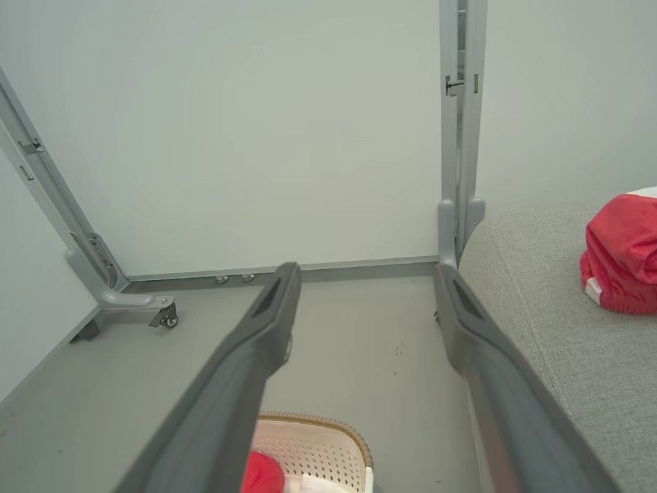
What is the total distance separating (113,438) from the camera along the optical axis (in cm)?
69.7

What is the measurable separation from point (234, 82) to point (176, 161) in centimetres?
25.0

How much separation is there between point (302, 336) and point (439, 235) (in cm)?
42.0

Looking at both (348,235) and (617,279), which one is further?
(348,235)

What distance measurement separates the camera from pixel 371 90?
26.87 inches

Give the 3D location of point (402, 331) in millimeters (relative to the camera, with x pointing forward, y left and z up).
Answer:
(770, -171, -198)

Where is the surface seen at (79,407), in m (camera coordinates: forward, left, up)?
(0.779, 0.558, -0.362)

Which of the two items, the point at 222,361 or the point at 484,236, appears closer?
the point at 222,361

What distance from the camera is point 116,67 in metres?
0.733

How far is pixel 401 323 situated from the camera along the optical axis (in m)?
0.792

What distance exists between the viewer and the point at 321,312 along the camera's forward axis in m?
0.882

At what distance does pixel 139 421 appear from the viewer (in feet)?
2.354

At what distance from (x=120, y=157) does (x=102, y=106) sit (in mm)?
119

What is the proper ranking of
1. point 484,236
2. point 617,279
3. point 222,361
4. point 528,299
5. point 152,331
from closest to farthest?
1. point 222,361
2. point 617,279
3. point 528,299
4. point 484,236
5. point 152,331

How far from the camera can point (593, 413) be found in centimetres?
23.5

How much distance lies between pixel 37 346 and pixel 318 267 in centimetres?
67.5

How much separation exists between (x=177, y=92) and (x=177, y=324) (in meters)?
0.597

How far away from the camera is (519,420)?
0.194 feet

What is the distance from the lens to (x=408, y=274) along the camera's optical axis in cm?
93.4

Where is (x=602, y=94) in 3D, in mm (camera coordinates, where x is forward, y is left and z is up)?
(612, -543, 302)

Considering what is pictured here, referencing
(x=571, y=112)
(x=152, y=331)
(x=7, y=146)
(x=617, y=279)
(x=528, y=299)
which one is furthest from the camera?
(x=152, y=331)

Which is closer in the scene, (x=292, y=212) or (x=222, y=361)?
(x=222, y=361)

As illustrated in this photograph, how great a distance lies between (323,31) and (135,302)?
81.3 centimetres
